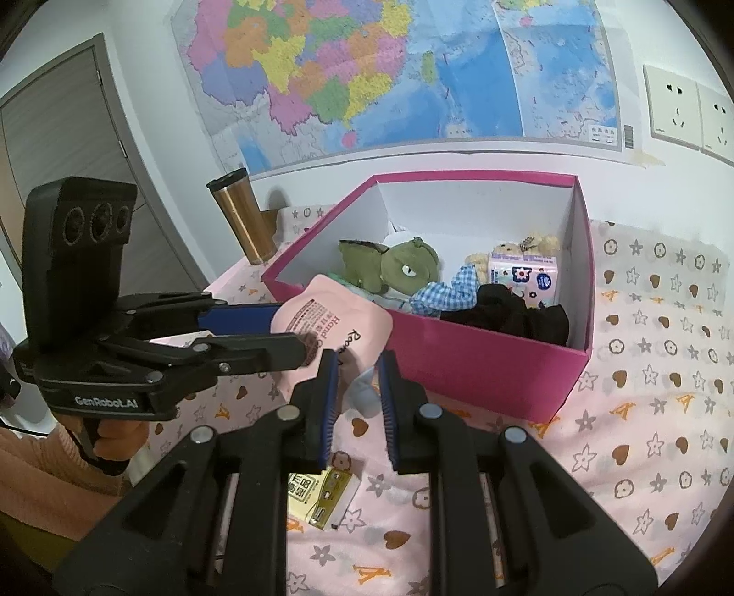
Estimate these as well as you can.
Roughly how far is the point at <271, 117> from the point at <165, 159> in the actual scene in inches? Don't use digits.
Thirty-four inches
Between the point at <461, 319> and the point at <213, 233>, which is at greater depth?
The point at <213, 233>
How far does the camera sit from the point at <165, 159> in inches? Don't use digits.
Thirty-eight inches
